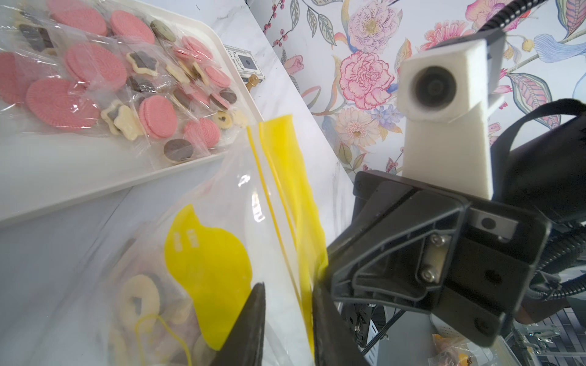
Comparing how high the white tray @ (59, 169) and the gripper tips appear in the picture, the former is higher.
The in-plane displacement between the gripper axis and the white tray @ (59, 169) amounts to 19.2 centimetres to the left and 1.7 centimetres up.
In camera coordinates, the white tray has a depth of 17.0 centimetres.
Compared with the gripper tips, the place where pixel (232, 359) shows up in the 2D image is lower.
